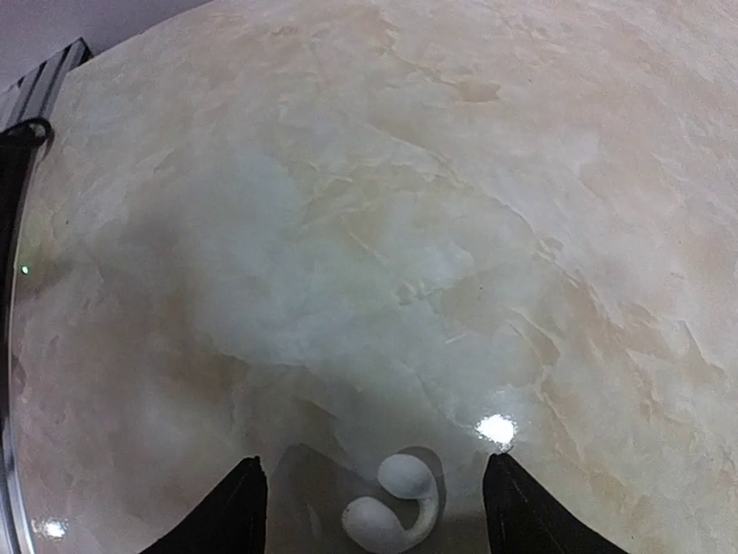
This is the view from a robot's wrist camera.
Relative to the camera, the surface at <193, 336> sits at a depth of 0.120 meters.
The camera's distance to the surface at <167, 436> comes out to 0.107 meters.
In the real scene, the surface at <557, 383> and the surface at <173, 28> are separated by 0.295 meters, point to point.
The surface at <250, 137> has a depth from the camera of 0.154 meters.
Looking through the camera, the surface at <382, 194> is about 0.136 meters away.
